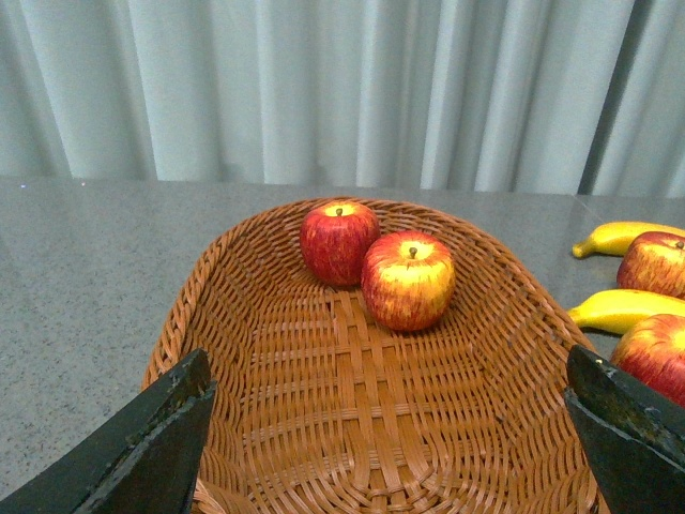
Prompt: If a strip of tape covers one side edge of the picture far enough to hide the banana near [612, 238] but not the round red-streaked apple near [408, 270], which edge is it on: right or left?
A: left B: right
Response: B

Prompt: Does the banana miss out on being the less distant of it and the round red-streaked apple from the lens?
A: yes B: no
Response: A

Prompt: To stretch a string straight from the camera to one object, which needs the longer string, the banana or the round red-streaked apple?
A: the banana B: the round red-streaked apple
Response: A

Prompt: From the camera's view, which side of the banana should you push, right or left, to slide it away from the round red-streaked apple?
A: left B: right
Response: A

